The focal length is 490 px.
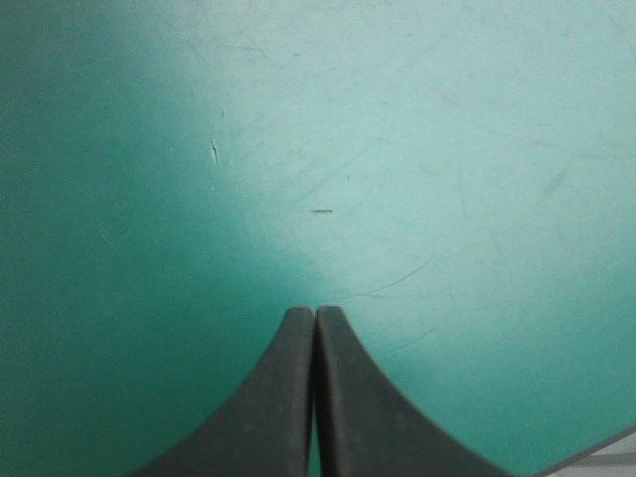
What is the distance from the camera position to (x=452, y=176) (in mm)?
201

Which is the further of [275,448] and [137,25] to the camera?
[137,25]

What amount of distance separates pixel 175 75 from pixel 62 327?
0.346 ft

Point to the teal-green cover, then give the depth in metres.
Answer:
(397,148), 0.201 metres

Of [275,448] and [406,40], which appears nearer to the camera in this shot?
[275,448]

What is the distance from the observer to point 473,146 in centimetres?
20.3

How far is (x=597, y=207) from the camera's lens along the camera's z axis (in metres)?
0.20

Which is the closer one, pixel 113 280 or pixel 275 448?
pixel 275 448

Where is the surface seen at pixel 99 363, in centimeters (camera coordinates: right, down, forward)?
(-7.9, 5.5, 18.2)

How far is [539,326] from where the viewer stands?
0.639 feet

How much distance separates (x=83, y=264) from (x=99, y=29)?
0.306 feet

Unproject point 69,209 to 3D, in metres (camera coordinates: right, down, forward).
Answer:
(-0.093, -0.002, 0.188)

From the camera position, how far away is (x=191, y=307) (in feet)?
0.61

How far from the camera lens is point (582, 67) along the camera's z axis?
210 mm

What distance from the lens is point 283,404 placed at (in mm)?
76

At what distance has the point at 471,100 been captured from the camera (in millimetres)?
205

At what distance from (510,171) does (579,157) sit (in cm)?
3.0

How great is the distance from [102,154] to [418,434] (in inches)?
6.52
